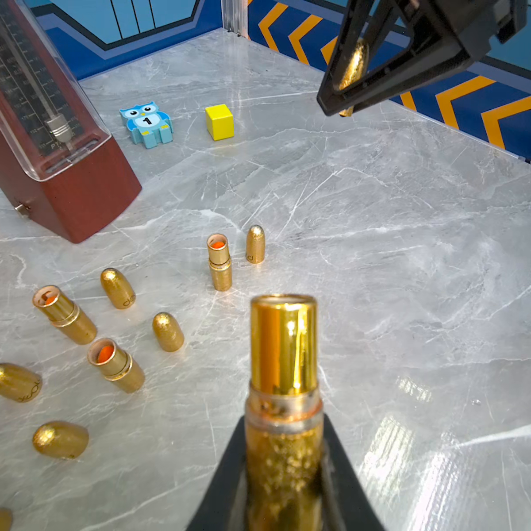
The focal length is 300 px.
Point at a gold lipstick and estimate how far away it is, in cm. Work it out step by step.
Position in the image: (283, 408)
Endpoints: (245, 412), (322, 412)
Apparent size = 322 - 245 = 77 px
True size ~ 1.7 cm
Depth = focal length * true size / apparent size = 300 * 1.7 / 77 = 6.6 cm
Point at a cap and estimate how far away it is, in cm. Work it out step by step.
Position in the image: (283, 316)
Endpoints: (251, 344), (317, 344)
Apparent size = 317 - 251 = 66 px
True size ~ 1.4 cm
Depth = focal length * true size / apparent size = 300 * 1.4 / 66 = 6.4 cm
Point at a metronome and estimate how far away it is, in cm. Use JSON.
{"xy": [48, 148], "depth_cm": 24.7}
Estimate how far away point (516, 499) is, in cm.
20.7
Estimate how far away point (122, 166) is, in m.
0.31
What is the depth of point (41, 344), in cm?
23.8
